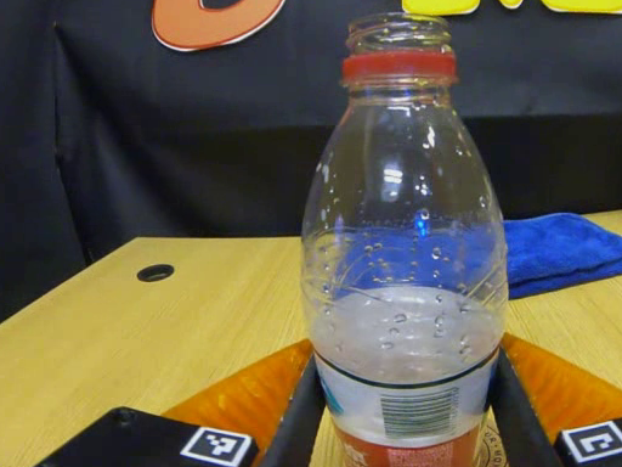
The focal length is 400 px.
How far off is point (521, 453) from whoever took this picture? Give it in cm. 7.2 centimeters.
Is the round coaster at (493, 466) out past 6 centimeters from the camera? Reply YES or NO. YES.
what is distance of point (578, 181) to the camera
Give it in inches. 17.0 inches.
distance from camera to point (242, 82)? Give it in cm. 50.3 centimeters.
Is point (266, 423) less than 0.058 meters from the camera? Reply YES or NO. NO.
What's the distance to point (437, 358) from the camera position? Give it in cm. 8.9 centimeters.
